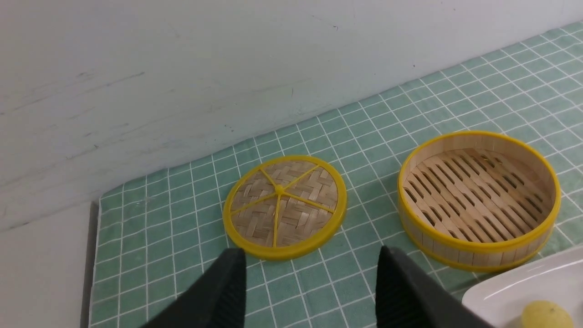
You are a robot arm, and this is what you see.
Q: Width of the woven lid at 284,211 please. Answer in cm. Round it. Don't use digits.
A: Twenty-two centimetres.
